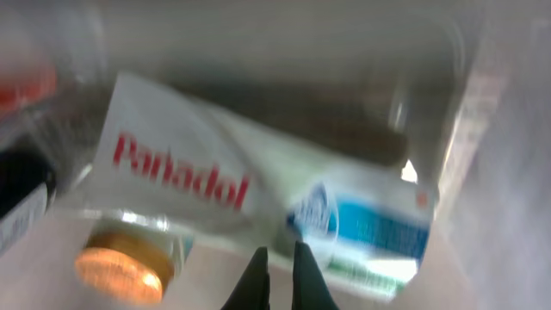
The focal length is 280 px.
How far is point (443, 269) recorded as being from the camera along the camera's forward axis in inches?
6.27

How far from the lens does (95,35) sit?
0.11 metres

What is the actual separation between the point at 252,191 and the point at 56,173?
0.463 ft

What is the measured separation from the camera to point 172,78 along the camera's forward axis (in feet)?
0.39

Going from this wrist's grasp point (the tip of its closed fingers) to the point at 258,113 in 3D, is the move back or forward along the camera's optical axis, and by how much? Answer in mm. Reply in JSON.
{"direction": "forward", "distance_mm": 25}

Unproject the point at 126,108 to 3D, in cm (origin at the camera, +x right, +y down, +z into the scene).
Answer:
(-4.8, -1.5, 9.1)

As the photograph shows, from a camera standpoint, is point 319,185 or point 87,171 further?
point 87,171

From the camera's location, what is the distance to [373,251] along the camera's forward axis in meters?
0.09

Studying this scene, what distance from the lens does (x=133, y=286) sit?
11.4 cm

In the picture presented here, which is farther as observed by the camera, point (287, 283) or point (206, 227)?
point (287, 283)

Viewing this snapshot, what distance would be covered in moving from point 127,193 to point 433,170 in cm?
12.3

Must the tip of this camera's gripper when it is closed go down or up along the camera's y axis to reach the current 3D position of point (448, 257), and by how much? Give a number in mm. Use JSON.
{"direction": "down", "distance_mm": 22}

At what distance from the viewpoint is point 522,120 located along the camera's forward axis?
10.7cm

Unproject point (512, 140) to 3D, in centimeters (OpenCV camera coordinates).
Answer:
(9.7, -0.5, 11.2)

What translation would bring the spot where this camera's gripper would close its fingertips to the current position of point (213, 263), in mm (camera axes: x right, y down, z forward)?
(-40, 41, 96)

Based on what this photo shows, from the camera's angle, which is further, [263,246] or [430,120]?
[430,120]

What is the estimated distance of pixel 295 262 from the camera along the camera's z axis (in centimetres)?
8.1

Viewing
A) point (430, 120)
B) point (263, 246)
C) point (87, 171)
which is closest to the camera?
point (263, 246)

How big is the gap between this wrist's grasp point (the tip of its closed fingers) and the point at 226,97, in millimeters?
66

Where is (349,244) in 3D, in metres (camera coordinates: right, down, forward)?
(0.024, 0.028, 0.088)

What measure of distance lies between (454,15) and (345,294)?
0.17 meters

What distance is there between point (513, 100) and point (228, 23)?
110 mm

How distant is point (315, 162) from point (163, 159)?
0.05 metres

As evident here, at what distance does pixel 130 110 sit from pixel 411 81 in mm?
100

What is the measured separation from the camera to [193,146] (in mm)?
90

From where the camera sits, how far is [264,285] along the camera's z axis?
0.07 meters

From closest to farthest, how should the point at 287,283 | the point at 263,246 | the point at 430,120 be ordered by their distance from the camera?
the point at 263,246 → the point at 430,120 → the point at 287,283
